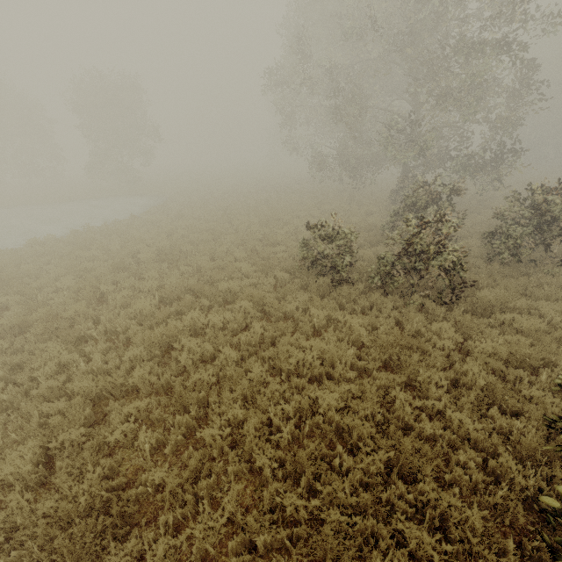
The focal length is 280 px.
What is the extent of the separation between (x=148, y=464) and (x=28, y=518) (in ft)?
5.01

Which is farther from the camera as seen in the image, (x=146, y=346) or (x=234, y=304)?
(x=234, y=304)

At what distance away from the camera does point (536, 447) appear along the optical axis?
4.16 metres

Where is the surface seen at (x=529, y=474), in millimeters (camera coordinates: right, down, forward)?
(3654, 2842, 4125)

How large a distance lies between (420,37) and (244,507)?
19040 millimetres

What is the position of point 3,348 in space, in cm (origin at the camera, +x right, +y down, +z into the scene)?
(-708, 171, 716)

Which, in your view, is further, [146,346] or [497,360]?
[146,346]

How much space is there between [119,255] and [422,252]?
40.5ft

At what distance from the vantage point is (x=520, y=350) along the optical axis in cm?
599

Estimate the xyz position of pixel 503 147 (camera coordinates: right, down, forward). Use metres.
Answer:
(12.35, -7.38, 15.59)

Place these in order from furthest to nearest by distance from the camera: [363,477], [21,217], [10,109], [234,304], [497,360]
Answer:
[10,109]
[21,217]
[234,304]
[497,360]
[363,477]

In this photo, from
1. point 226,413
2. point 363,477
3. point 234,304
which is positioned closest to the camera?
point 363,477

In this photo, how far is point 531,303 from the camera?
820cm

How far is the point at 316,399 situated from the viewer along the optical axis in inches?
226

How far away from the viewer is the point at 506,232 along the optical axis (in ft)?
32.5

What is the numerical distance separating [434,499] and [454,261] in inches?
236

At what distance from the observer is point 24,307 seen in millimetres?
9133

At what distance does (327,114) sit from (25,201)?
30.6 m

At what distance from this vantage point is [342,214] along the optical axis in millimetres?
17438

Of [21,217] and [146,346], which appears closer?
[146,346]

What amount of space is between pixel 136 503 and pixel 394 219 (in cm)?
1285

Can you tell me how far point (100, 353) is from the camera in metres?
7.04
